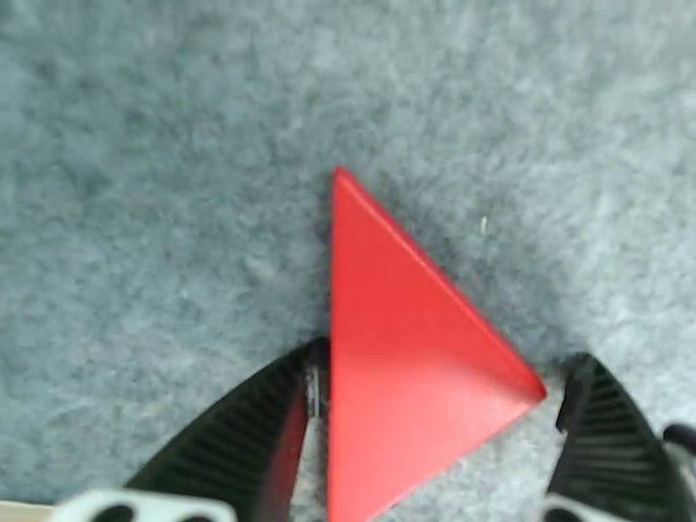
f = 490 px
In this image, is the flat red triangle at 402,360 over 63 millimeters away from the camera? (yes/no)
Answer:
Yes.
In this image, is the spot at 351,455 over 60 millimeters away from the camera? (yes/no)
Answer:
Yes.
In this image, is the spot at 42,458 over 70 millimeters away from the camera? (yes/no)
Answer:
Yes.
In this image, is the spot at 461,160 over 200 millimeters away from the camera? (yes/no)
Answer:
No.
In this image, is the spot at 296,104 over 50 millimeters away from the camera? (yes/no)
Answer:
Yes.
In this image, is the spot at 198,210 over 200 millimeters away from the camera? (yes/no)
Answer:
No.
